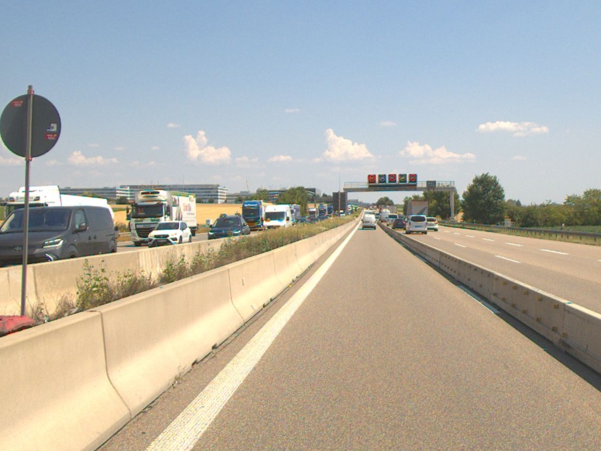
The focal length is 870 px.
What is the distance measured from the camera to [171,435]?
20.3 ft

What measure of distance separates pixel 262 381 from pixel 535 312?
5.56 m

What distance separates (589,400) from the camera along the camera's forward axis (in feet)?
23.7

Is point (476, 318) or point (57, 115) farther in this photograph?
point (476, 318)

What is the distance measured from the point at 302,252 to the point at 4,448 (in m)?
21.5

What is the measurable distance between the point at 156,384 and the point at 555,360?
4397 millimetres

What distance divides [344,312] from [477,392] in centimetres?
661

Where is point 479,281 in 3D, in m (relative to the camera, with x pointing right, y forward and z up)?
(3.86, 18.48, -1.15)

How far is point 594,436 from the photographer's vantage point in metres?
6.04

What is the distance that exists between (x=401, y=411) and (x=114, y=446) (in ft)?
7.43

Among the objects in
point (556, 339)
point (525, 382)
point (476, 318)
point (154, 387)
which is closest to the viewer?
point (154, 387)

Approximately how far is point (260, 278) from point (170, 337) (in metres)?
7.30

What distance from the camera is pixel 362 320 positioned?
517 inches

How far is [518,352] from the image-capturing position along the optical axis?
32.2 feet

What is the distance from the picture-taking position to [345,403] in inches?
282

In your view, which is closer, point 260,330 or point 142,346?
point 142,346

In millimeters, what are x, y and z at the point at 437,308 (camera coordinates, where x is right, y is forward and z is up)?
(2373, 14874, -1370)

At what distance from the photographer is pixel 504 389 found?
25.3ft

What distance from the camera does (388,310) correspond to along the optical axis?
14.5 metres

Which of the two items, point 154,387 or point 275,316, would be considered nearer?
point 154,387

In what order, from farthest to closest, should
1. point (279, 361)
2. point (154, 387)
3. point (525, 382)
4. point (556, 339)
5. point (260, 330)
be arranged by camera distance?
point (260, 330) > point (556, 339) > point (279, 361) > point (525, 382) > point (154, 387)

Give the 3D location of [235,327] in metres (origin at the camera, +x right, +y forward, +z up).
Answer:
(-0.85, 11.56, -1.28)

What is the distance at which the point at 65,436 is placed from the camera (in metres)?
5.40
